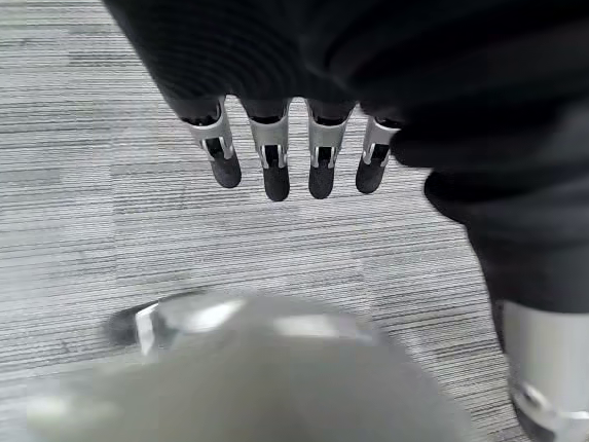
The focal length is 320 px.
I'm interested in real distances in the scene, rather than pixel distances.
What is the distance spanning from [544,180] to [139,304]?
0.541 metres

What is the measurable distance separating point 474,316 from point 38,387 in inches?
27.91

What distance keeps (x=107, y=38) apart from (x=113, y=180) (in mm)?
264

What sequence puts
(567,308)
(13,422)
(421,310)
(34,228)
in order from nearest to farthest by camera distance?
(567,308)
(13,422)
(34,228)
(421,310)

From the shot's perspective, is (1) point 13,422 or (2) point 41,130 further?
(2) point 41,130

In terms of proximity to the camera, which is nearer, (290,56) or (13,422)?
(290,56)

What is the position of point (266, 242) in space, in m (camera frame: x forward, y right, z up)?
(0.558, -0.048, -0.037)

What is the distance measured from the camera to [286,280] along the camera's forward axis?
0.548m

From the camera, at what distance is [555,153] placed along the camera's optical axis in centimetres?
5.1

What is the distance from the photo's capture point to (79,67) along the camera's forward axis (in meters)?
0.567

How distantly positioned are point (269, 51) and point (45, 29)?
717mm

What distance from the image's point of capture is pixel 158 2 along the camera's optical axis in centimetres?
6.3

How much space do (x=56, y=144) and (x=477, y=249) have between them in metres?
0.640

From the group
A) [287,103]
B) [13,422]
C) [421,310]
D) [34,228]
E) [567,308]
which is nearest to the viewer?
[567,308]

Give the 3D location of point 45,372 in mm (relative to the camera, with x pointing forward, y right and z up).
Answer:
(448, -350, -214)

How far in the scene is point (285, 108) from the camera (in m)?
0.128

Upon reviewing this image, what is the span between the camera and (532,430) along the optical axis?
8.1 cm

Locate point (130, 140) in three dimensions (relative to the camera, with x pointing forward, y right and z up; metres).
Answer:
(0.556, -0.279, 0.136)

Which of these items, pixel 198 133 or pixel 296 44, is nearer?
pixel 296 44

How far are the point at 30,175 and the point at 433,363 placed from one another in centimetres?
73.5

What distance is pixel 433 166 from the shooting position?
0.069 meters

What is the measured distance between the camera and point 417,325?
1.866 ft

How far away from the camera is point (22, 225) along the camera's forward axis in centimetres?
49.2
